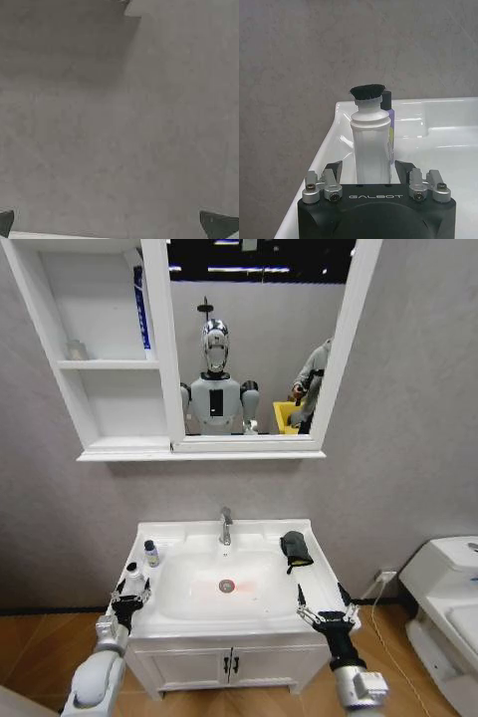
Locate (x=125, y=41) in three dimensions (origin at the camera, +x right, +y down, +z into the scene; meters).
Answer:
(0.008, -0.127, 0.645)

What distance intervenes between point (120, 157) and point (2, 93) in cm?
21.9

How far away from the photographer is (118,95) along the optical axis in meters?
0.64

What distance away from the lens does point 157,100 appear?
654 millimetres

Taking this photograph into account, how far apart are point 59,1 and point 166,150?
0.978 feet

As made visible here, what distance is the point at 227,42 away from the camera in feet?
2.20

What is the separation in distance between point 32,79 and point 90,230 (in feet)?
0.87

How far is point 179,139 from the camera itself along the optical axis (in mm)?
660

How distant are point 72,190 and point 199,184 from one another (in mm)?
211

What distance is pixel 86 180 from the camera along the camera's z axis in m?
0.64

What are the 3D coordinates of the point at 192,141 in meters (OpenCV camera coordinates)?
(0.120, 0.036, 0.663)

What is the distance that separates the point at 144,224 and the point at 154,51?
11.27 inches

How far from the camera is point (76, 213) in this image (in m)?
0.64

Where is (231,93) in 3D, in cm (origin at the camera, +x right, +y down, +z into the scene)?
(18.5, -4.4, 67.1)

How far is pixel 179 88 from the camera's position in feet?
2.16

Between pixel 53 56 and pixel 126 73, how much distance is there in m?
0.12

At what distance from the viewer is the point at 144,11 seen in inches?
24.62

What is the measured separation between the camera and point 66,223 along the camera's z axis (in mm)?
634
